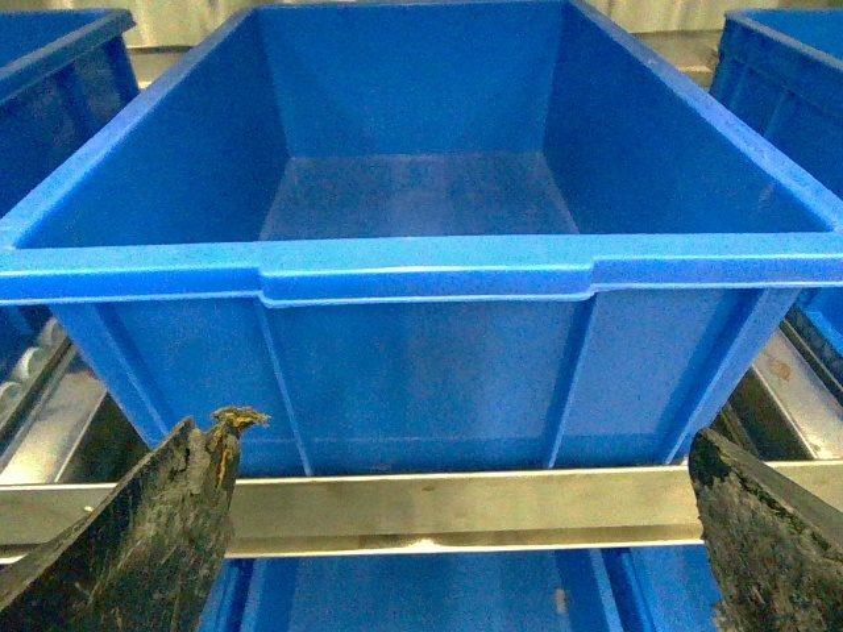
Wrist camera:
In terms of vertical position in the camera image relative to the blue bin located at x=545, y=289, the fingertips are further down.
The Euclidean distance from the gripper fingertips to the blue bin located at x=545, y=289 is 9.8 cm.
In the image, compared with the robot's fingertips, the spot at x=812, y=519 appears lower.
